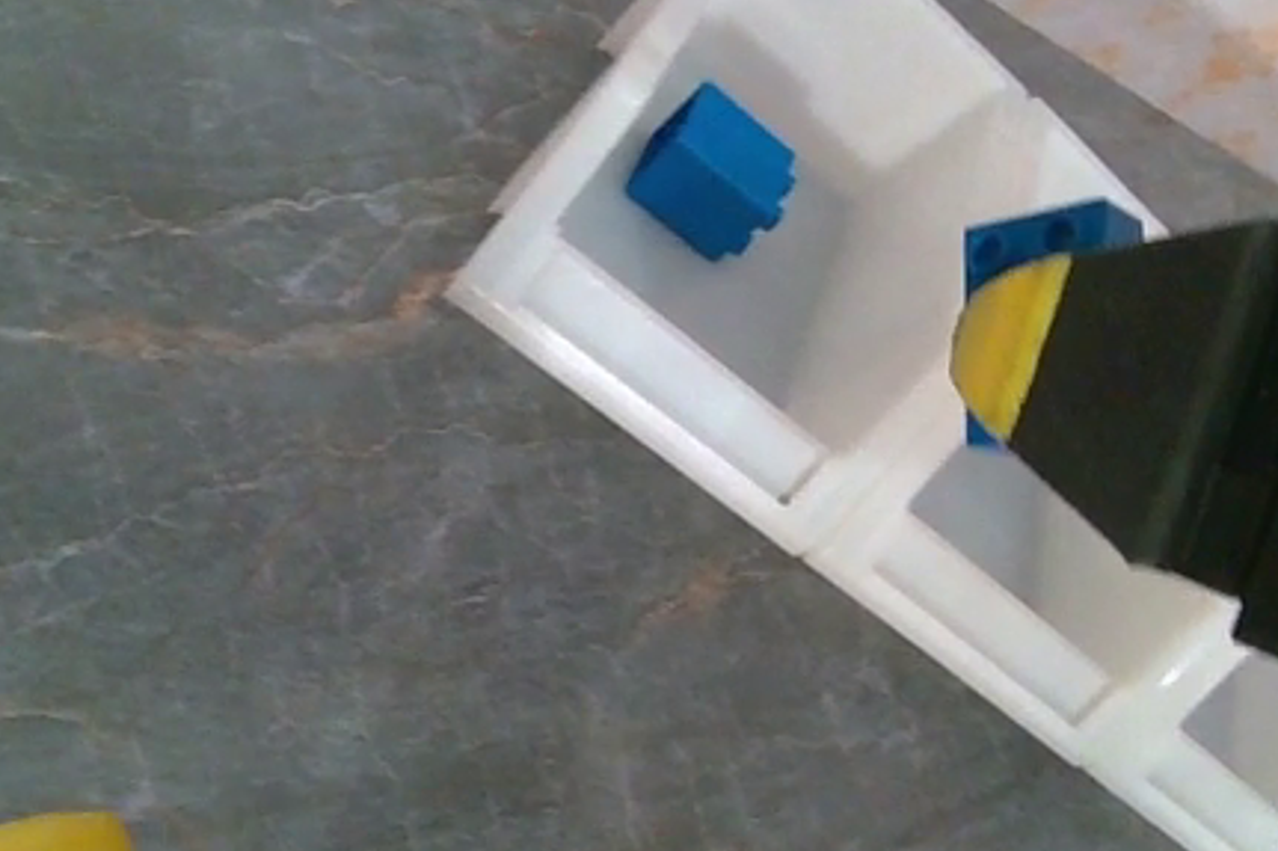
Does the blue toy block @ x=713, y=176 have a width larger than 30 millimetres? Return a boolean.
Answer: True
